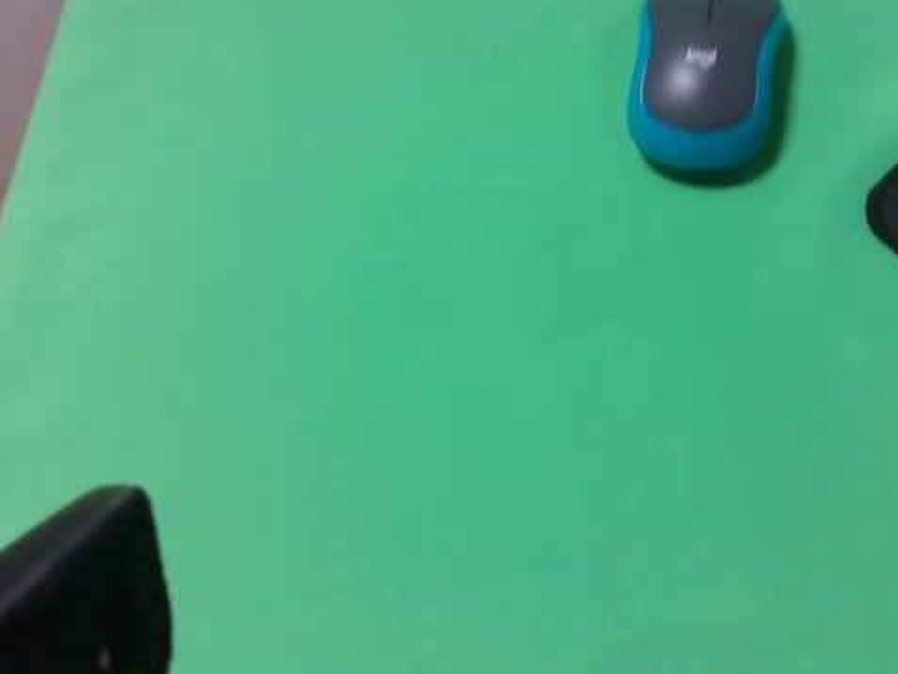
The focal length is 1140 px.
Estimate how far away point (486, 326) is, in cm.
42.4
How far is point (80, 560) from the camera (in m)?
0.10
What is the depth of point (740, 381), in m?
0.41
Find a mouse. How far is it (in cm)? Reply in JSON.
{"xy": [712, 25], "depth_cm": 43.7}
